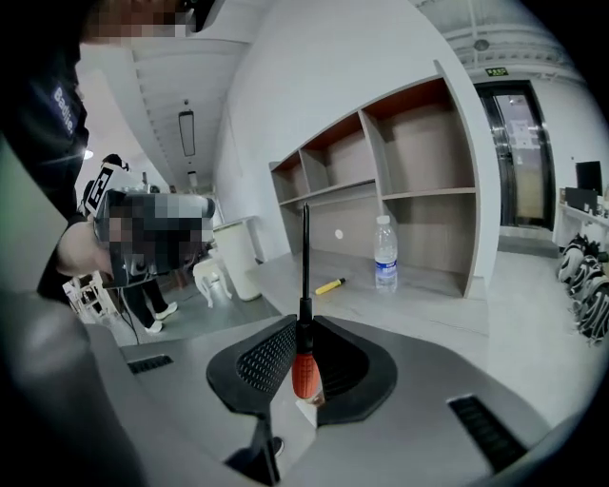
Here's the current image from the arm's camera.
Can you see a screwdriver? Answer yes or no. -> Yes.
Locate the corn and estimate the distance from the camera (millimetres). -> Corn not visible.
